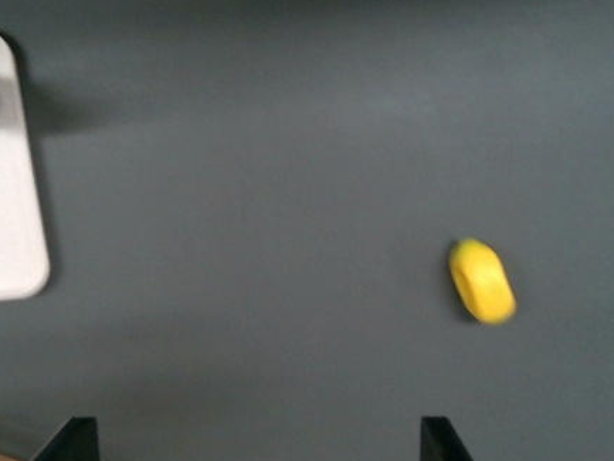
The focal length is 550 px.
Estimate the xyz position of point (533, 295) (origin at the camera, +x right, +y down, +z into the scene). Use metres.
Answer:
(0.236, 0.068, 0.574)

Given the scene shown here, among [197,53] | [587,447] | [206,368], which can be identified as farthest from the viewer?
[587,447]

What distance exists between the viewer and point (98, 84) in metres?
0.519

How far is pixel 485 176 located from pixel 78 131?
404 millimetres

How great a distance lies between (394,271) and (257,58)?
0.822 feet

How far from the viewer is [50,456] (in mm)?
117

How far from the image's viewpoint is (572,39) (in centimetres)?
53.9

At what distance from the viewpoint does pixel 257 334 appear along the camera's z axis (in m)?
0.563

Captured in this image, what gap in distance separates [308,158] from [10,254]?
0.314 metres

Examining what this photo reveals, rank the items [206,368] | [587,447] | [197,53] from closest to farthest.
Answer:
[197,53], [206,368], [587,447]

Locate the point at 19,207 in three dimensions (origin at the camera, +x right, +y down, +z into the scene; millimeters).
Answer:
(-286, -23, 530)

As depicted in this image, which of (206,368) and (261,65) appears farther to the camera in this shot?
(206,368)

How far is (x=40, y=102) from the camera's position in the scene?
51.8 cm

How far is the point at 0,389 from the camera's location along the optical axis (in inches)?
21.85

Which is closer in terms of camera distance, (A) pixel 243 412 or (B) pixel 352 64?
(B) pixel 352 64

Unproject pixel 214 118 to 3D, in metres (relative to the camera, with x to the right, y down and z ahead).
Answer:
(-0.090, -0.109, 0.530)

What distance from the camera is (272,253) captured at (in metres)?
0.552

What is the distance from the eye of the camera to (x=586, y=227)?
567mm

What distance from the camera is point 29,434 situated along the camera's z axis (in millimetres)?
564

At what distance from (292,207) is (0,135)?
293 mm

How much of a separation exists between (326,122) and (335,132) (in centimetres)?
1.3

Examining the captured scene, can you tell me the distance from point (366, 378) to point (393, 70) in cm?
31.4

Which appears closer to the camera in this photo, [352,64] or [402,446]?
[352,64]
